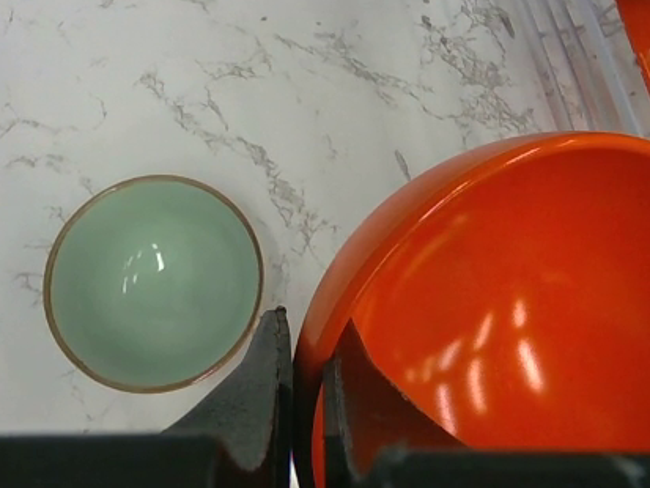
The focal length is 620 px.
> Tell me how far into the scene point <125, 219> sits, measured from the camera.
The camera sees point <125, 219> at a depth of 35.8 centimeters.
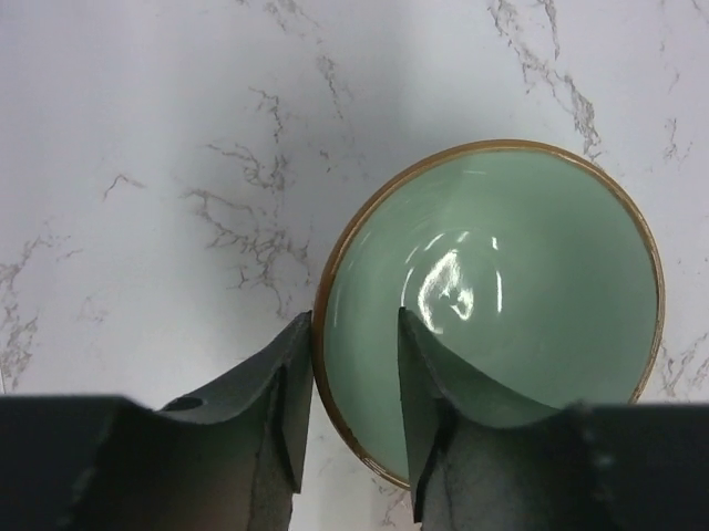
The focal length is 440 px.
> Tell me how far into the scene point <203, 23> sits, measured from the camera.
The camera sees point <203, 23> at a depth of 16.5 centimeters.
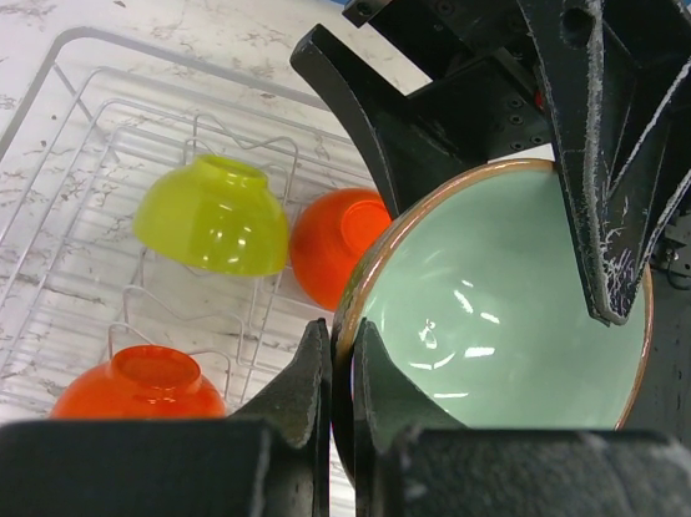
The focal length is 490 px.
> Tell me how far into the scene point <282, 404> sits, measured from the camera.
The camera sees point <282, 404> at a depth of 8.3 centimeters.
